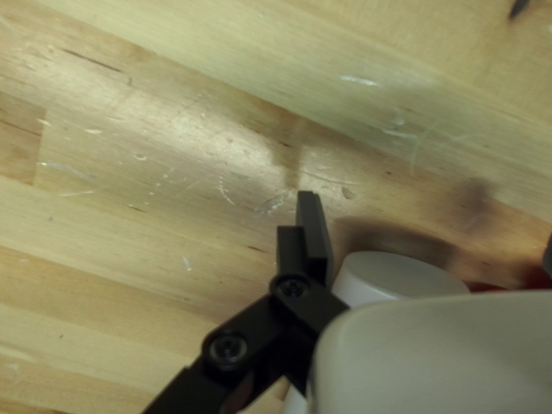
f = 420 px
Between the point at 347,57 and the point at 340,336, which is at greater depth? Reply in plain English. Of the pair the point at 347,57 and the point at 340,336, the one farther out is the point at 347,57.
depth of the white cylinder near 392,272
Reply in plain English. Measured from the camera, the white cylinder near 392,272 is 17.5 centimeters away.
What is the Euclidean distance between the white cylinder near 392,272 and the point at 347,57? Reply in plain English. Between the white cylinder near 392,272 and the point at 347,57, the distance is 8.7 centimeters.
